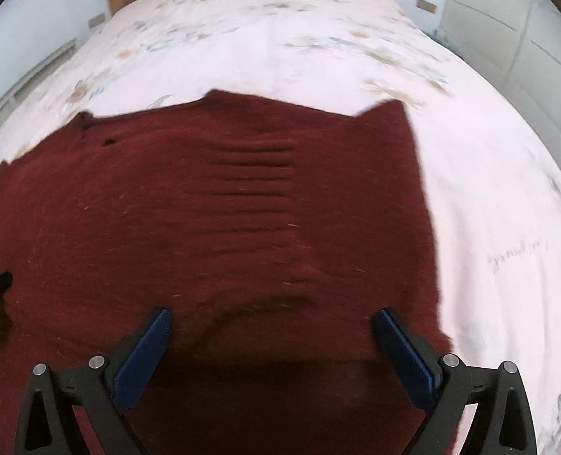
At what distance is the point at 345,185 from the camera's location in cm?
13.0

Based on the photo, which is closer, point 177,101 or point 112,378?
point 112,378

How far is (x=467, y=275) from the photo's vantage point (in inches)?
4.96

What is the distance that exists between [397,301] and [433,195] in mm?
101

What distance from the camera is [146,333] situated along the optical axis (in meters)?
0.078

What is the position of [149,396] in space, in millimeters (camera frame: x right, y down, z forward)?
(-64, 82, 83)

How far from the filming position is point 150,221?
123 millimetres

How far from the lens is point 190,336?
0.312 feet

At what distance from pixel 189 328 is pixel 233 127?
0.486 feet

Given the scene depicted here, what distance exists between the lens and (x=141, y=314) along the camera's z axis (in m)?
0.100

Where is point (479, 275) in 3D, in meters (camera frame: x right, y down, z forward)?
(0.142, 0.032, 0.125)

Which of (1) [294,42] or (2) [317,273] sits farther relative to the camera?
(1) [294,42]

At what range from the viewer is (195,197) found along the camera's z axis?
13.0cm

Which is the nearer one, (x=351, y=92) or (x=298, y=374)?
(x=298, y=374)

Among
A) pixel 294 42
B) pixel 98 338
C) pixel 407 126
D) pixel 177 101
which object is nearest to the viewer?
pixel 98 338

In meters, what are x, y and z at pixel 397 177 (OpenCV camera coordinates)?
(0.068, -0.029, 0.126)

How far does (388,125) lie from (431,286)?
0.106 metres

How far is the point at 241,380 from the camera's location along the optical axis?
90mm

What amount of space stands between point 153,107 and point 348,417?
0.308 m

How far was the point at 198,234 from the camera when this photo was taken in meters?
0.120

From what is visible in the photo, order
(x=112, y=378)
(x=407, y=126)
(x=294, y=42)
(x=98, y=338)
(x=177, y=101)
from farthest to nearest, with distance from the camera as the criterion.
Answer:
(x=294, y=42) > (x=177, y=101) > (x=407, y=126) > (x=98, y=338) > (x=112, y=378)

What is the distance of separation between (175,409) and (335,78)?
1.086 feet

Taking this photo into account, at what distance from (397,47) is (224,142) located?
503 millimetres
